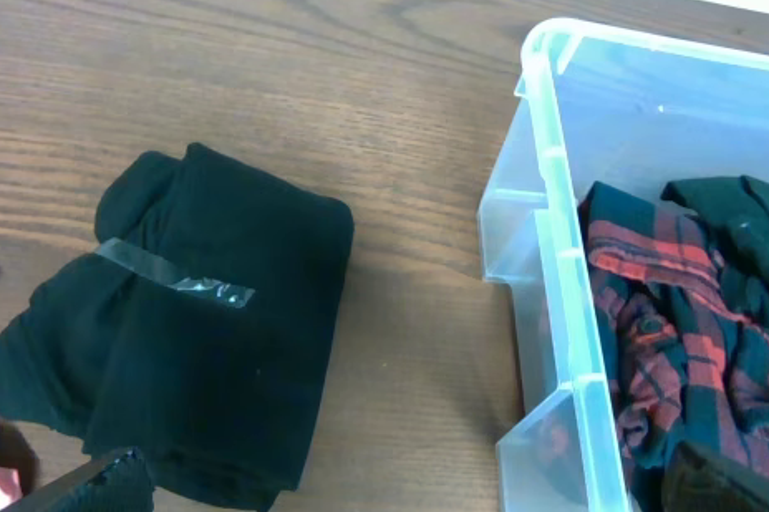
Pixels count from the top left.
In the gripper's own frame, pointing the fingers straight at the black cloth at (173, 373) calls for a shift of 101 mm left and 73 mm down.
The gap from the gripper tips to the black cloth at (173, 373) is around 180 mm.
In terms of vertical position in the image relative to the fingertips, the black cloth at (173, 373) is further up.
